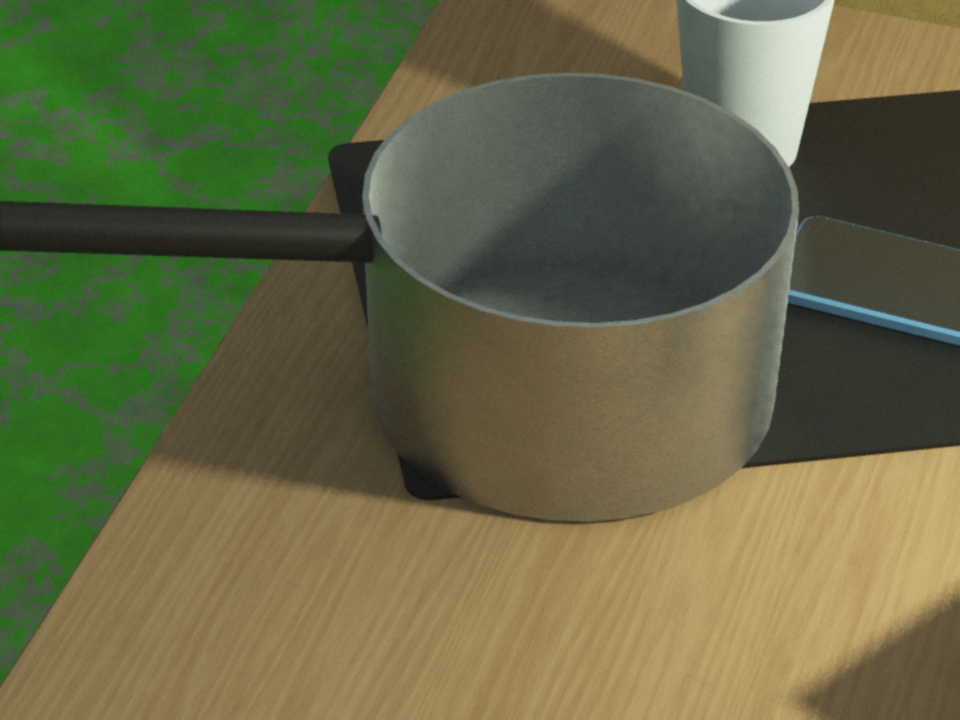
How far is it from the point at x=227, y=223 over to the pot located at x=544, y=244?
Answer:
0.23m
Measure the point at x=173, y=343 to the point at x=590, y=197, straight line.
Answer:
1.11m
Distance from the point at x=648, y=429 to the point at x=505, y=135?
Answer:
0.20m
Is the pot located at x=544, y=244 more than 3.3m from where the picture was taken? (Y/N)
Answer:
N
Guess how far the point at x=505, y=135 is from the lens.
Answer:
1.53m
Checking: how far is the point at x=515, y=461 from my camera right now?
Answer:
1.42m
